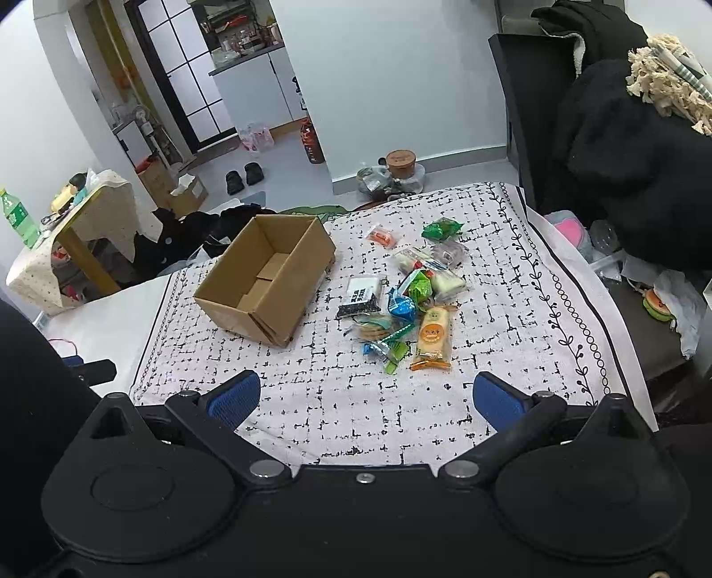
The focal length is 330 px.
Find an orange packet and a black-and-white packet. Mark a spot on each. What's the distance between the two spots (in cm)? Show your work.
Orange packet: pixel (433, 337), depth ≈ 41.3 cm
Black-and-white packet: pixel (362, 295), depth ≈ 48.7 cm
Difference across the image ≈ 10.5 cm
Depth difference = 48.7 - 41.3 = 7.4 cm
Straight-line distance = sqrt(difference across the image^2 + depth difference^2) = sqrt(10.5^2 + 7.4^2) = 12.8 cm
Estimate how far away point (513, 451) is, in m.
0.063
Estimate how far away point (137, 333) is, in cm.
62.4
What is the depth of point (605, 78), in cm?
32.2
